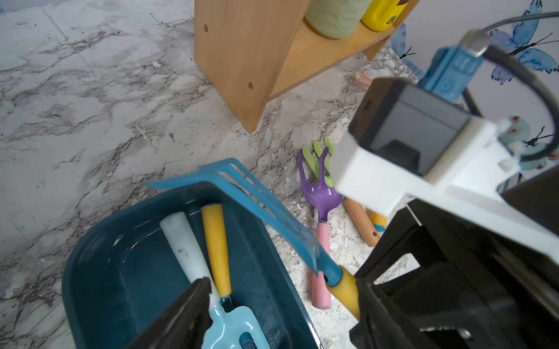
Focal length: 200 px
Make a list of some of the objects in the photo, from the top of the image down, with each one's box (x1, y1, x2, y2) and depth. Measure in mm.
- wooden shelf: [270, 20, 395, 100], 302 mm
- dark teal plastic bin: [62, 183, 321, 349], 212 mm
- yellow handled tool: [201, 204, 231, 298], 236 mm
- light blue toy shovel: [160, 212, 270, 349], 214 mm

